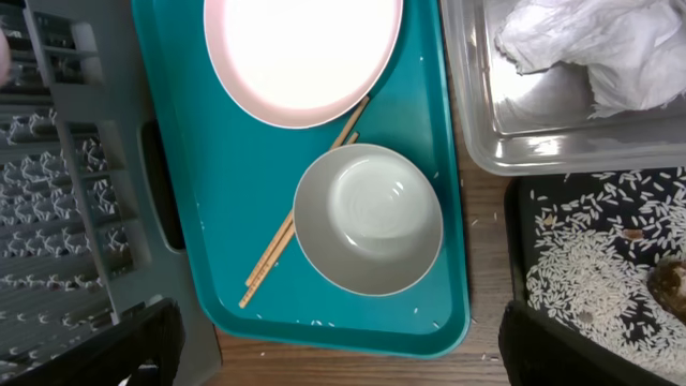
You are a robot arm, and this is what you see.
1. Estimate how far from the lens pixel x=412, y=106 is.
27.8 centimetres
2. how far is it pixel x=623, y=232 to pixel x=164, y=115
42.8 centimetres
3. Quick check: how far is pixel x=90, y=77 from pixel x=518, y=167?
38.4 centimetres
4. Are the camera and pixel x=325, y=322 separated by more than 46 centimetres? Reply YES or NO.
NO
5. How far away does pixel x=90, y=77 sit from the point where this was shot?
33.6 centimetres
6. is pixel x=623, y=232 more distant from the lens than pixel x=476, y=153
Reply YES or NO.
YES
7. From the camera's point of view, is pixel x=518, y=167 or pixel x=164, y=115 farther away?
pixel x=164, y=115
